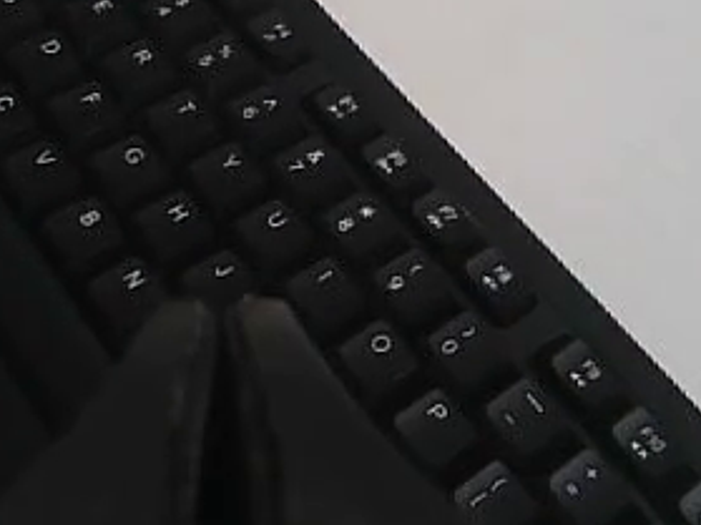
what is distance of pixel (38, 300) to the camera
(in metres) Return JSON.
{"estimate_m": 0.270}

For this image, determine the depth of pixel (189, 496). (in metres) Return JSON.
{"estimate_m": 0.083}

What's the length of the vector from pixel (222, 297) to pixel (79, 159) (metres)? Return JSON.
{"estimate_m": 0.049}

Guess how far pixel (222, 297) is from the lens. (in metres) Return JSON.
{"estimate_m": 0.282}

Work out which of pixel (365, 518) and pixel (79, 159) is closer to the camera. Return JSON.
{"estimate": "pixel (365, 518)"}

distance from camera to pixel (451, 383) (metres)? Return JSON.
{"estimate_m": 0.286}

